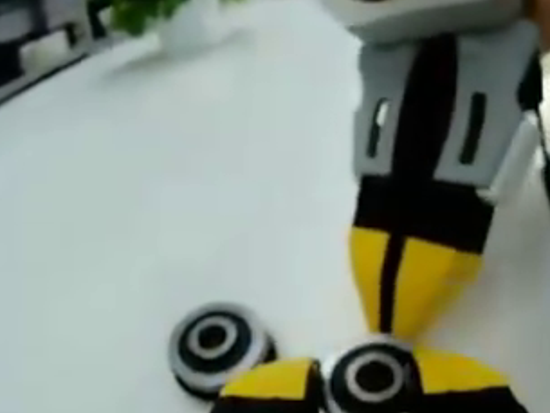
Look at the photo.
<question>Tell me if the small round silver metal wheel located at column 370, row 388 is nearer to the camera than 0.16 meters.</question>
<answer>yep</answer>
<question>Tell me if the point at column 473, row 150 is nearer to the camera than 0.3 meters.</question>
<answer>yep</answer>
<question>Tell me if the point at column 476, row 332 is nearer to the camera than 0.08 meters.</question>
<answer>nope</answer>
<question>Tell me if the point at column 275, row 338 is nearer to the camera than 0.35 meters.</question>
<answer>yep</answer>
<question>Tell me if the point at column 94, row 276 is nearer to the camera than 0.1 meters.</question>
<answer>nope</answer>
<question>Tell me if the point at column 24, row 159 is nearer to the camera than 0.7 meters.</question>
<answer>yep</answer>
